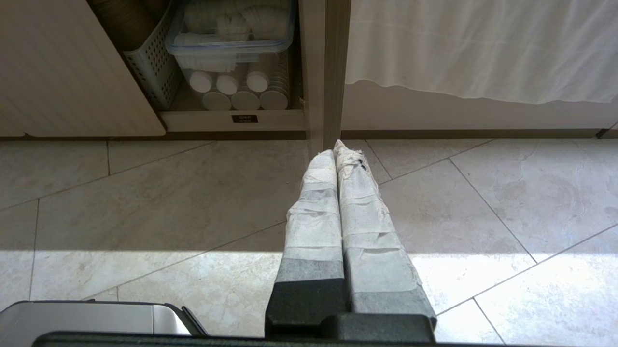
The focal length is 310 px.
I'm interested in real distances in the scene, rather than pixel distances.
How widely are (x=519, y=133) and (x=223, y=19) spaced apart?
90.6 cm

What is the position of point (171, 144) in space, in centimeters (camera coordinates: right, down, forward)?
(-43.3, -9.9, 96.7)

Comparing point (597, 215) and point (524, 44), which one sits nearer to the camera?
point (524, 44)

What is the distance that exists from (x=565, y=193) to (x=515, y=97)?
0.305 m

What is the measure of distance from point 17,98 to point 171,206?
0.479 metres

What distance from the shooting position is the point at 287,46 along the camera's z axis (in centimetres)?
72.5

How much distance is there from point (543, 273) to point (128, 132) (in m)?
1.153

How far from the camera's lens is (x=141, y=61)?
78.4 centimetres

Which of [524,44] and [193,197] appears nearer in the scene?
[524,44]

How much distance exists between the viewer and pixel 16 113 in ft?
2.771

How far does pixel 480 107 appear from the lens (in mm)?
837

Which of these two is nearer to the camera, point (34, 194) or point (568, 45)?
point (568, 45)

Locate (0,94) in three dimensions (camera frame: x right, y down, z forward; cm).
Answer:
(-79.1, -21.0, 78.5)

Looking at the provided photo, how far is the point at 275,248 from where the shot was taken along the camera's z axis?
76.8 centimetres

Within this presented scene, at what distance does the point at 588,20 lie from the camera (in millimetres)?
609

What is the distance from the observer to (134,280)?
73.3cm

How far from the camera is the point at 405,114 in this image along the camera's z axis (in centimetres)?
86.8

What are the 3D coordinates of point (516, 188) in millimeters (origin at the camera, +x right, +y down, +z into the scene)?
(569, 32, 847)

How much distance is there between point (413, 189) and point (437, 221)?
0.357 ft

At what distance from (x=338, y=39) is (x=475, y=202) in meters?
0.771

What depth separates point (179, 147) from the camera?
959mm
